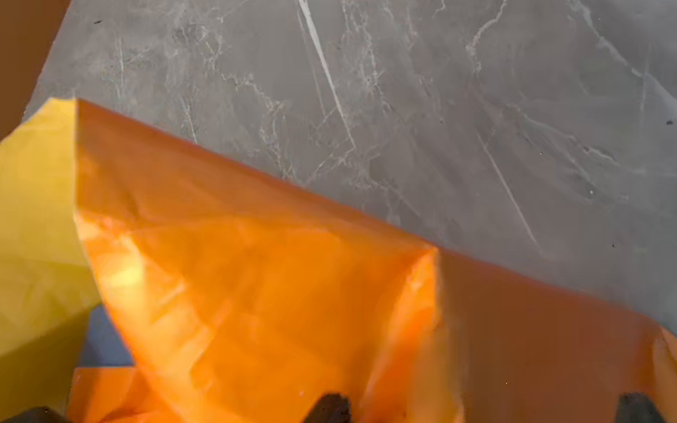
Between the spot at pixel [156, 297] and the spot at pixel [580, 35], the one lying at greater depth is the spot at pixel [580, 35].
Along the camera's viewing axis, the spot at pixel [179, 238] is 3.8 inches out.
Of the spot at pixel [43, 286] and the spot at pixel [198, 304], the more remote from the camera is the spot at pixel [43, 286].
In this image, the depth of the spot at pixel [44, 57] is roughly 28.1 inches.
